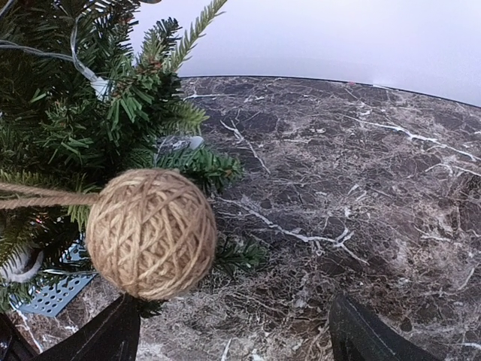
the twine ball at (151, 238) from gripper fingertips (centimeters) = 4.5
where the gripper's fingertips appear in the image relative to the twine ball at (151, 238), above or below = below
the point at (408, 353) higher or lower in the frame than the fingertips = lower
